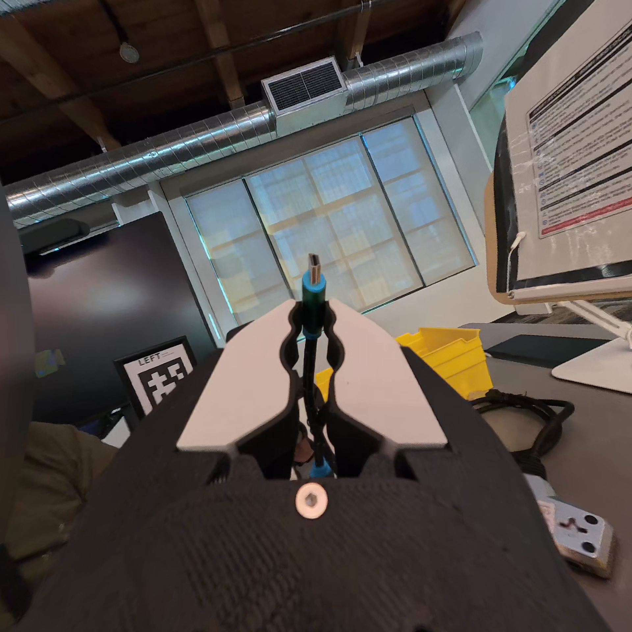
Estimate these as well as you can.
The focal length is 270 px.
How far off is the sheet at [564, 171] from whoever took this picture, in m? Digits only.
0.3

How far back from the lens is the point at [469, 87], in m? Digits only.
2.8

Depth to the point at [494, 91], please. (Unit: m) Digits only.
3.3

Measure how far the sheet at [564, 171] and the point at [469, 87] are from each other. (Unit: m) Digits only.
3.6

depth from camera for the point at [49, 27]
(Unit: m) Digits only.
1.8

Check whether the point at [39, 114] lies at a greater depth than the point at [384, 127].
no

